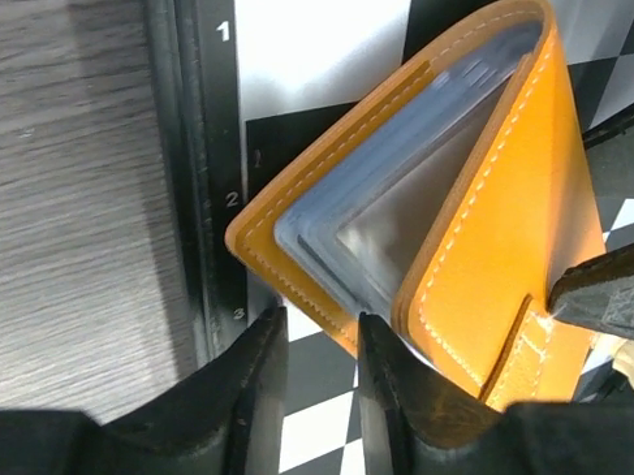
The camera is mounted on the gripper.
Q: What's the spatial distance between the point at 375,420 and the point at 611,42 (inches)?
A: Approx. 4.6in.
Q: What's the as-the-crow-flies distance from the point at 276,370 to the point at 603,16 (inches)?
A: Approx. 4.6in.
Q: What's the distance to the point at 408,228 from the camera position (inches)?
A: Approx. 5.0in.
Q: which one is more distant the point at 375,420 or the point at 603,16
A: The point at 603,16.
